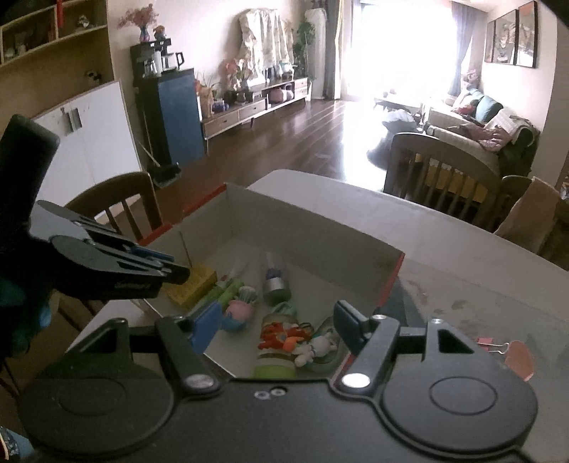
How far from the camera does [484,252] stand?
422mm

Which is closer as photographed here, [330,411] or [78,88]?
[330,411]

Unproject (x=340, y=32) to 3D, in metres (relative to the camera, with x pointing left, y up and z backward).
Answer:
(-1.061, 3.669, -3.441)

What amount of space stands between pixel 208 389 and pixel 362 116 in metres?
4.105

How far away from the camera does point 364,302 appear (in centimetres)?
35.4

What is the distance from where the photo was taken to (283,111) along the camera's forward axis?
11.698 ft

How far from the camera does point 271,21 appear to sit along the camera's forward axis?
267.7 centimetres

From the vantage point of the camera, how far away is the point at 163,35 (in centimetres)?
160.5

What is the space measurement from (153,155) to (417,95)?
12.105ft

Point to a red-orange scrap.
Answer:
[519, 359]

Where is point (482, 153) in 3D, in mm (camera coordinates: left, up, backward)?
(-1336, 596, -1298)

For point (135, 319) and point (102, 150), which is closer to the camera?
point (135, 319)

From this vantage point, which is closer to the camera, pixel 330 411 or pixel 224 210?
pixel 330 411

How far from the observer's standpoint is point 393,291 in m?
0.374

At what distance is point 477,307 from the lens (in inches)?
13.24

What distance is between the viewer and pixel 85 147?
1.341 m

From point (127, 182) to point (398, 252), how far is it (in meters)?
0.689

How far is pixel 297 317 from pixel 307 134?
2894 mm
